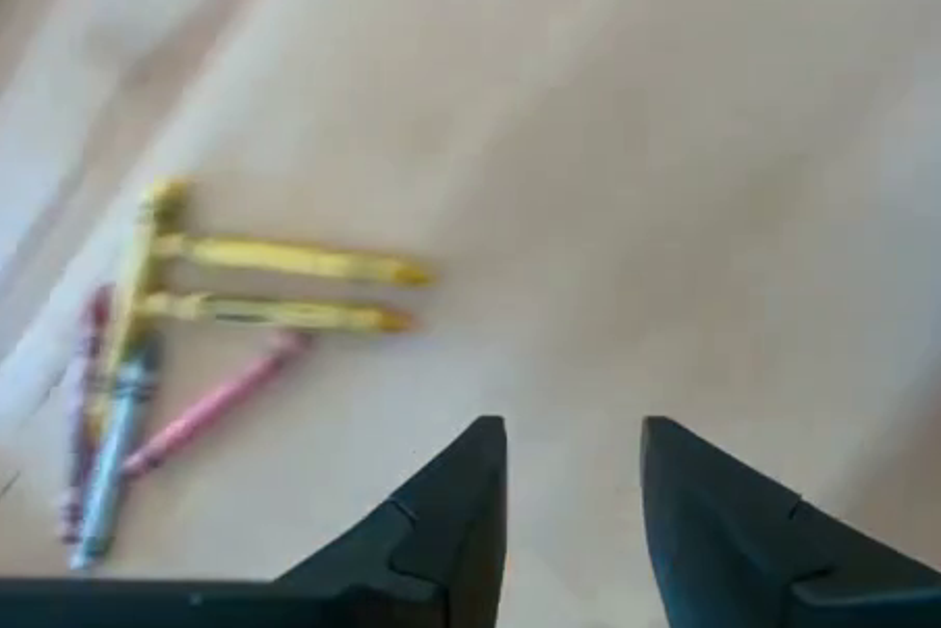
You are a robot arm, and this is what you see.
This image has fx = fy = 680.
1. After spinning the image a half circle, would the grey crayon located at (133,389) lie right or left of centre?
right
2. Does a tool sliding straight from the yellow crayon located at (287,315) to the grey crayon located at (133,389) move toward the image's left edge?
yes
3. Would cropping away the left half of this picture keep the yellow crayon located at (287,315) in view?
no
